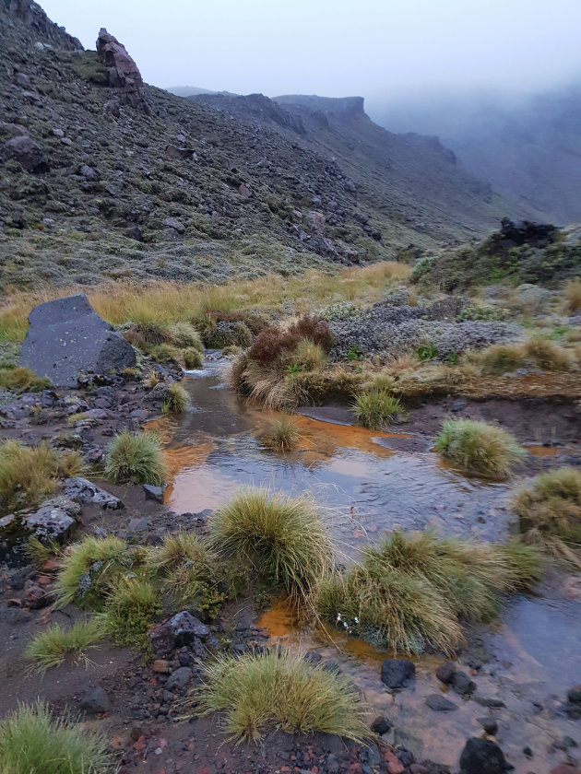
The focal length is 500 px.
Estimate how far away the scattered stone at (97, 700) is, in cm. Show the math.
Edges: (79, 702), (110, 702)
Real size ≈ 14.4 cm
Apparent size = 110 − 79 = 31 px
Depth = focal length × real size ÷ apparent size = 500 × 14.4 ÷ 31 = 232.3 cm
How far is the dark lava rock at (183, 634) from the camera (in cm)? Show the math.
Edges: (151, 646), (207, 627)
Real size ≈ 32.6 cm
Apparent size = √((207 − 151)² + (646 − 627)²) = 59 px
Depth = focal length × real size ÷ apparent size = 500 × 32.6 ÷ 59 = 276.3 cm
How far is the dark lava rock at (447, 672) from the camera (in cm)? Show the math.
Edges: (446, 662), (446, 686)
Real size ≈ 12.1 cm
Apparent size = 686 − 662 = 24 px
Depth = focal length × real size ÷ apparent size = 500 × 12.1 ÷ 24 = 252.1 cm
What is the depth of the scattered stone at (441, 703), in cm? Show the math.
Edges: (425, 702), (456, 705)
Real size ≈ 15.3 cm
Apparent size = √((456 − 425)² + (705 − 702)²) = 31 px
Depth = focal length × real size ÷ apparent size = 500 × 15.3 ÷ 31 = 246.8 cm
